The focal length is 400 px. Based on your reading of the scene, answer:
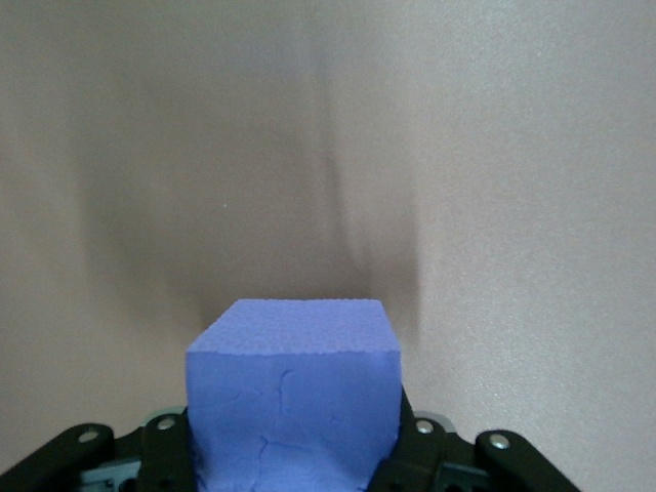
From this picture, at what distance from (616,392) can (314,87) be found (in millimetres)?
177

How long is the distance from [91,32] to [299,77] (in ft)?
0.310

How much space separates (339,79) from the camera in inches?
6.32

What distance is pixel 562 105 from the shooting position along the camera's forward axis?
151 mm

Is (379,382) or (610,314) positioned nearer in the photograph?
(379,382)

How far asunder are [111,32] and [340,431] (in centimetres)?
18.4

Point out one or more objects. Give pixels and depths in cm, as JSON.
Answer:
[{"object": "purple block", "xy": [292, 394], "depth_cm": 10.9}]

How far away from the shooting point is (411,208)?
164 mm

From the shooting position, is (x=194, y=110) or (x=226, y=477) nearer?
(x=226, y=477)

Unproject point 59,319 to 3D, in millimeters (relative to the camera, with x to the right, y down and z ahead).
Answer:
(-134, 34, 194)

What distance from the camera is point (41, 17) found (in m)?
0.173

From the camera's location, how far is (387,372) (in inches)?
4.26

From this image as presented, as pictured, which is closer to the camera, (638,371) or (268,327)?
(268,327)

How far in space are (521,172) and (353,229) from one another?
7.1 centimetres

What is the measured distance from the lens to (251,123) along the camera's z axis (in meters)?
0.168

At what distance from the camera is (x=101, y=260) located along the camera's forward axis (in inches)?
7.33

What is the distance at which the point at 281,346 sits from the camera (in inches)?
4.34

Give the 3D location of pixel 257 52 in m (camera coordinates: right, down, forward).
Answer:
(-0.030, -0.082, 0.163)
